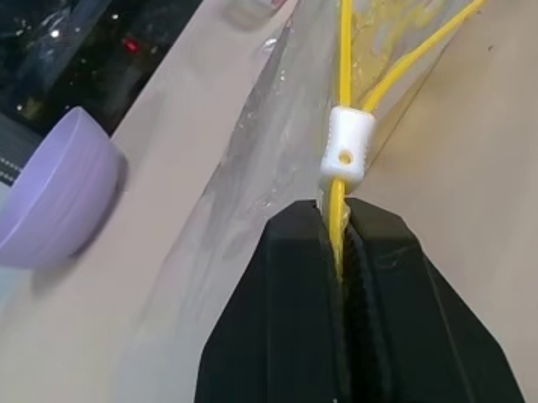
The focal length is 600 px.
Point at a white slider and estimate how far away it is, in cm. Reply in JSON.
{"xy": [348, 139], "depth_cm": 9.2}
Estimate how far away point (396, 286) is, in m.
0.069
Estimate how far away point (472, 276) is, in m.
0.143
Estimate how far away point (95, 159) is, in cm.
39.5
